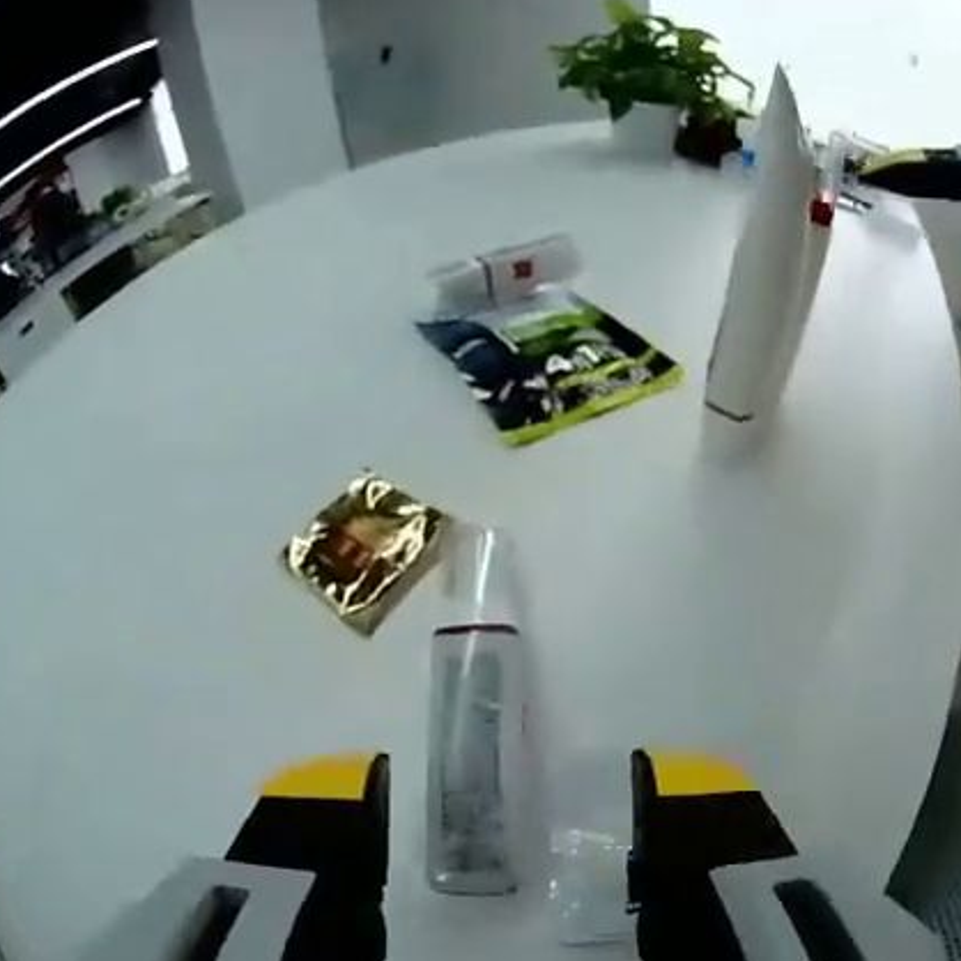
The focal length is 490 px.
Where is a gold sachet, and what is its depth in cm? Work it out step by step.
Pixel: (366, 548)
Edge pixels: (322, 595), (415, 499)
Apparent size = √((415 - 322)² + (595 - 499)²) = 134 px
True size ≈ 6.0 cm
Distance = focal length × true size / apparent size = 490 × 6.0 / 134 = 21.9 cm
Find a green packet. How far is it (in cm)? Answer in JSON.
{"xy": [555, 362], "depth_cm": 26.8}
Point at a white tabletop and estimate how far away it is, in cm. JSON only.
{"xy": [173, 442], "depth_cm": 27.7}
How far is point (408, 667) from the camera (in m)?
0.177
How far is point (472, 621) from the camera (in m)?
0.154
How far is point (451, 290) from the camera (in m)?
0.316
